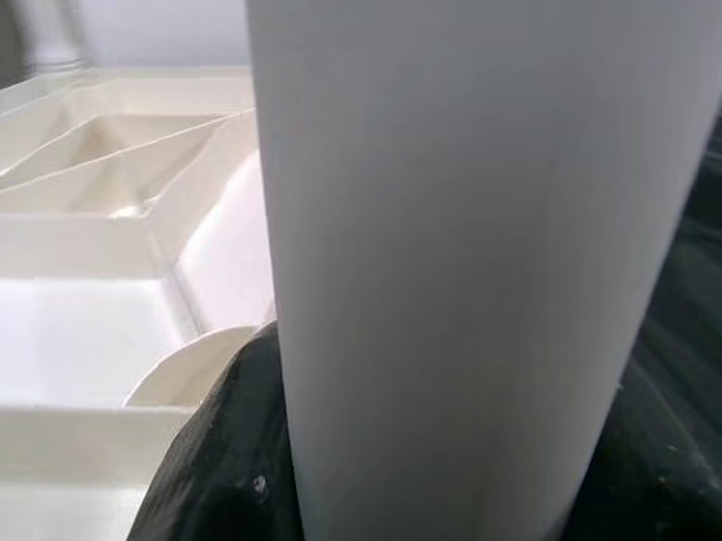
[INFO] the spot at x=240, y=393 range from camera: 6 cm
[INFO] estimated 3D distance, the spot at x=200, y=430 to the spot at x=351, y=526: 2 cm
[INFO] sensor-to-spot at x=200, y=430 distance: 6 cm
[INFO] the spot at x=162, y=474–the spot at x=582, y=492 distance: 5 cm
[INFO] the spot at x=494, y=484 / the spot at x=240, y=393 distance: 3 cm
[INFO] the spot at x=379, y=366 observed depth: 5 cm
